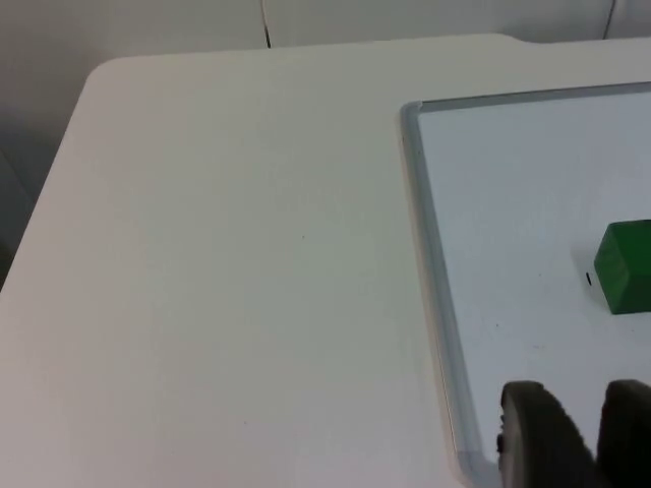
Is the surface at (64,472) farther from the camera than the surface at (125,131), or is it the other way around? It's the surface at (125,131).
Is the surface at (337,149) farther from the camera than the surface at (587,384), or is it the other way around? It's the surface at (337,149).
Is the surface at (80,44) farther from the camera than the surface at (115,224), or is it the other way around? It's the surface at (80,44).
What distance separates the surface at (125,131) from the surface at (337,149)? It comes to 221 millimetres.
